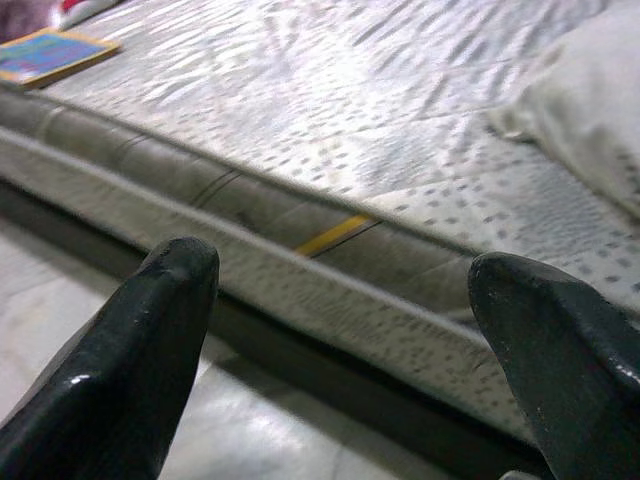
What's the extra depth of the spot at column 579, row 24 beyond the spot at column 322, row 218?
228 mm.
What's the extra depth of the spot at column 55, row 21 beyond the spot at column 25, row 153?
118 mm.
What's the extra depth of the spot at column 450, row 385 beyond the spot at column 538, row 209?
70 mm.
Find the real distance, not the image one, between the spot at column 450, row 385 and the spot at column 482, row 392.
33 mm.
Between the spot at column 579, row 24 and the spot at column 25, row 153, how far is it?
843 mm.
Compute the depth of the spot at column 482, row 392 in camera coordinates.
381 mm.
